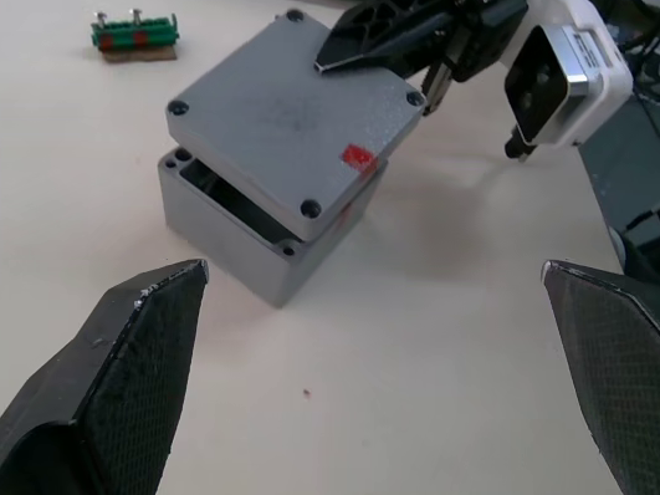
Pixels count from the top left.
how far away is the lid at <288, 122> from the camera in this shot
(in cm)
Around 17.7 centimetres.
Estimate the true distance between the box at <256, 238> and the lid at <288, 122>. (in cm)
That's roughly 4.4 centimetres.
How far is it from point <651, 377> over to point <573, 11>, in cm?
Roughly 18.9 centimetres.
